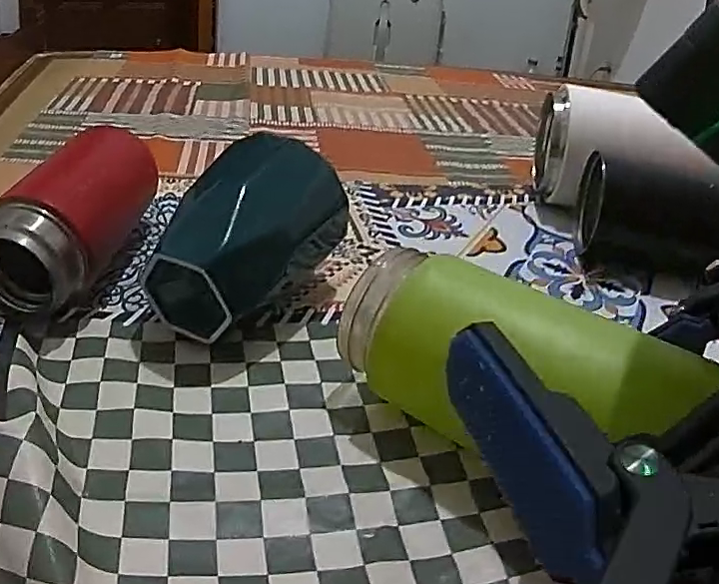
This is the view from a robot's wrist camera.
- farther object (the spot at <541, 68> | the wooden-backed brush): Wooden-backed brush not visible.
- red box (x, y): Not in the image.
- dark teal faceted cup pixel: <244, 239>
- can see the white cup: Yes.
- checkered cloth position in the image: <194, 508>
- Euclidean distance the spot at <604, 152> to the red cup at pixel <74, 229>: 299 millimetres.
